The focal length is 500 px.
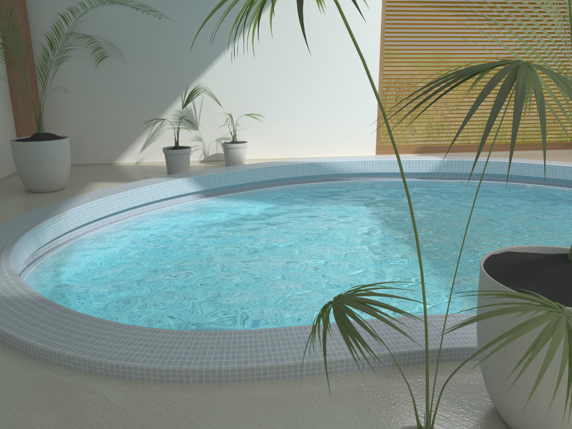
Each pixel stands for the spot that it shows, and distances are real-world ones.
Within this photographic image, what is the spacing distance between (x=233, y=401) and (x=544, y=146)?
1.76m

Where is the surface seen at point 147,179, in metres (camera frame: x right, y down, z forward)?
(-1.81, -0.45, 6.45)

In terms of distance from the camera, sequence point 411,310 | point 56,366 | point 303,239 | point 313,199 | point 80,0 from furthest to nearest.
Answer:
point 80,0 → point 313,199 → point 303,239 → point 411,310 → point 56,366

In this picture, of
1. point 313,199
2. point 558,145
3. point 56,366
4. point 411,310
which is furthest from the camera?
point 558,145

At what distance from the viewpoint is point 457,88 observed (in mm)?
14862

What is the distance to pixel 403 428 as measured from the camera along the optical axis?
1.52 m

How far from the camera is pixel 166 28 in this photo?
7626 mm

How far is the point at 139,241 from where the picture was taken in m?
5.10

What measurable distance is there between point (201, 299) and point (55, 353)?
1.42 m

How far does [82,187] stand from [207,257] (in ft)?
8.72

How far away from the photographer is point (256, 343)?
2485mm

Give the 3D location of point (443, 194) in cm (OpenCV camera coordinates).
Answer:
(222, -29, 700)

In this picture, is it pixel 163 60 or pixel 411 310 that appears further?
pixel 163 60

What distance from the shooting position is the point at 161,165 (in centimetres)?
791

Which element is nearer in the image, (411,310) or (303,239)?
(411,310)

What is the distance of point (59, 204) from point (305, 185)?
3629mm

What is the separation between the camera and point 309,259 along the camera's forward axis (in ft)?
14.9

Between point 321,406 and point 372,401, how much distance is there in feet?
0.74

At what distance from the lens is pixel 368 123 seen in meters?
8.45

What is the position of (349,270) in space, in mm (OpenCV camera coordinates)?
(549, 486, 4286)

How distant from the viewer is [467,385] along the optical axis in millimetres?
2270

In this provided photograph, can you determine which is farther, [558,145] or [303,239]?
[558,145]

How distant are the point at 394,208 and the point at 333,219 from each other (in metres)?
0.93
